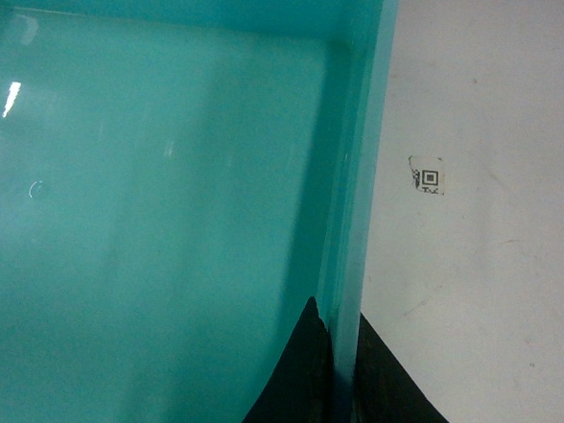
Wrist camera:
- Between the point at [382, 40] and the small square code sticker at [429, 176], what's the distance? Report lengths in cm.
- Around 10.8 cm
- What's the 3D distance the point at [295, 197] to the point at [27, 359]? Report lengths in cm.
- Around 15.0 cm
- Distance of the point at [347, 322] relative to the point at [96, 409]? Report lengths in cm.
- Around 15.1 cm
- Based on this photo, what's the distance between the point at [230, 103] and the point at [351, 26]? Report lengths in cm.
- Around 7.5 cm
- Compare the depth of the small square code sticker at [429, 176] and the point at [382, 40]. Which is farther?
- The small square code sticker at [429, 176]
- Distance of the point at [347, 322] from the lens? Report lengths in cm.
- Around 8.2 cm
